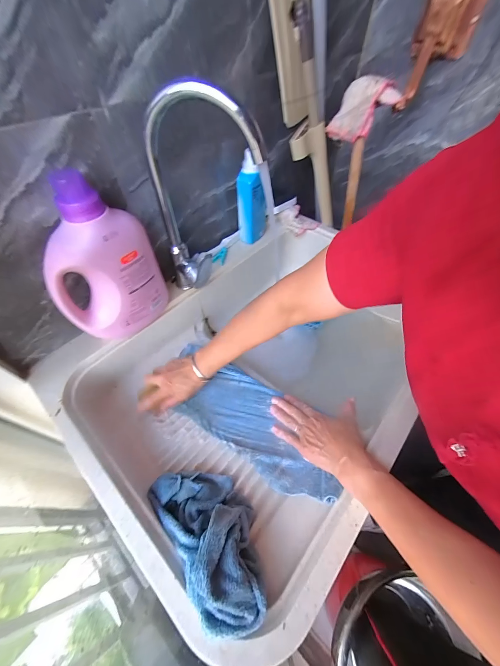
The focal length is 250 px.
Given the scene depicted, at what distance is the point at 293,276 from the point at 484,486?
0.29 metres

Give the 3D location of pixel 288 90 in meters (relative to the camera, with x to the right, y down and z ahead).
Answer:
(0.116, -0.720, 0.729)

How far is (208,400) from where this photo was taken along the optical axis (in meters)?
0.50

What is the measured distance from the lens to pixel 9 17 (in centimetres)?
26.0

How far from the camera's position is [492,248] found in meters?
0.16

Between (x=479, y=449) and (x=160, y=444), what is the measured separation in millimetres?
444

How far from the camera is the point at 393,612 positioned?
1.769 feet

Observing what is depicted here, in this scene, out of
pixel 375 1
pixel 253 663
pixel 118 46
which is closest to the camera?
pixel 253 663

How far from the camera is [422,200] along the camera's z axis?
0.598 feet

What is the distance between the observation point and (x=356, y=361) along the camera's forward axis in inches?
23.11

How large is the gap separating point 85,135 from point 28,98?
0.212ft

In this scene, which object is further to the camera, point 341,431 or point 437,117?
point 437,117

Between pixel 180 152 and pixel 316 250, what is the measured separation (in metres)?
0.47

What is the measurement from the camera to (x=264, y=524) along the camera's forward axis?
359mm

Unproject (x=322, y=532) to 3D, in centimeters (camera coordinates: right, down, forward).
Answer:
(9.8, 26.6, 33.4)

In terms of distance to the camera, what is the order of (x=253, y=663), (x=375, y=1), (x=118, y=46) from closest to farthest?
(x=253, y=663) → (x=118, y=46) → (x=375, y=1)

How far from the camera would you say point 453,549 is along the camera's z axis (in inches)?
9.47

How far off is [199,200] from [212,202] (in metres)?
0.04

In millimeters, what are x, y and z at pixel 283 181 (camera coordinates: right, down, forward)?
(103, -468, 760)

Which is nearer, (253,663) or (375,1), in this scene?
(253,663)

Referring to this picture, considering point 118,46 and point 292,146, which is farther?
point 292,146

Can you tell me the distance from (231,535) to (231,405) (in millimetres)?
206

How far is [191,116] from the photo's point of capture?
421mm
